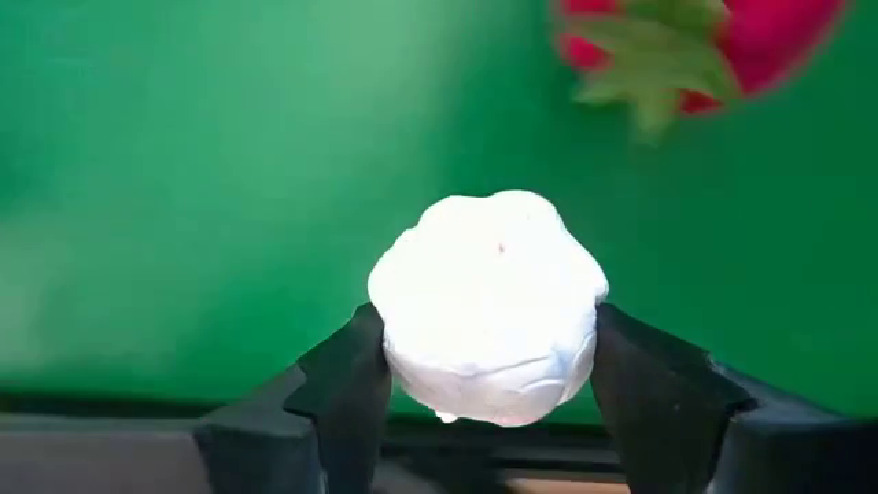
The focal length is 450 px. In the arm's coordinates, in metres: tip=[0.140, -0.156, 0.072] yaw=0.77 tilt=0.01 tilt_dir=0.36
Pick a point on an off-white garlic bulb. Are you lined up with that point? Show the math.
Off-white garlic bulb: pixel (489, 302)
Going straight down, the gripper lands at: (483, 328)
Error right in the picture ≈ 0.000 m
Error up in the picture ≈ 0.016 m
Picture right, in the arm's axes = (cos(yaw), sin(yaw)) = (cos(0.77), sin(0.77)) = (0.718, 0.696)
Picture up, in the arm's axes = (-sin(yaw), cos(yaw)) = (-0.696, 0.718)
Move = error right × picture right + error up × picture up = 0.000 × (0.718, 0.696) + 0.016 × (-0.696, 0.718) = (-0.011, 0.011) m
Target = tip + move = (0.140, -0.156) + (-0.011, 0.011) = (0.129, -0.145) m
Length of the move = √((-0.011)² + 0.011²) = 0.016 m
Lined up (within 0.02 m)? 0.016 < 0.02, so yes
